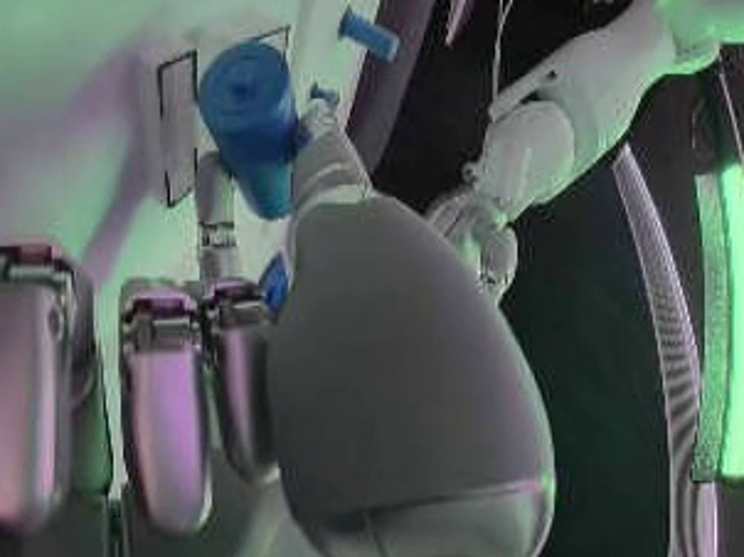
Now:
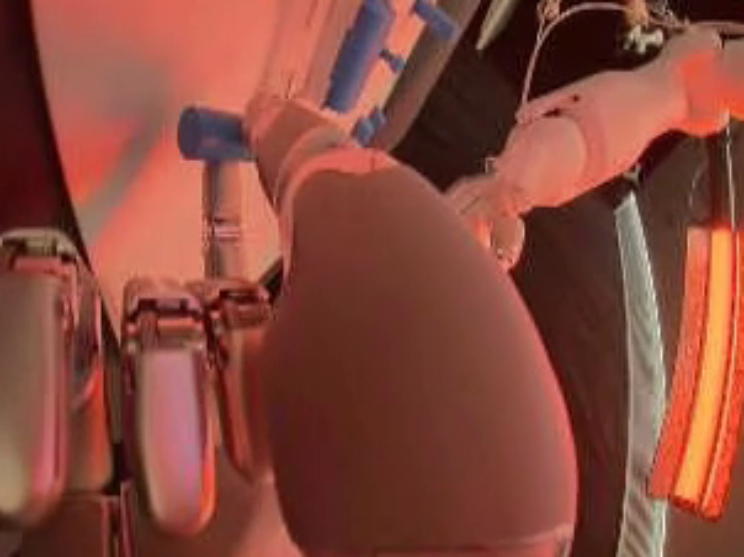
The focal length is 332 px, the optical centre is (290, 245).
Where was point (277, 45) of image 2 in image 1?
[141, 155]
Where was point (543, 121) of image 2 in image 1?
[520, 111]
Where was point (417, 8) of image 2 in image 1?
[345, 33]
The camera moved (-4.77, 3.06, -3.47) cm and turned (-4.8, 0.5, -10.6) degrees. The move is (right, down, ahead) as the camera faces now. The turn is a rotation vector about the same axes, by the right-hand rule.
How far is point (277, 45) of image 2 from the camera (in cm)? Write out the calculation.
Same point in image 1: (141, 155)
Lens distortion: too large to triangulate
Estimated depth: about 15.7 cm
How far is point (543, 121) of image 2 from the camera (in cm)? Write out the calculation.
Same point in image 1: (520, 111)
Lens distortion: too large to triangulate
Estimated depth: about 32.7 cm
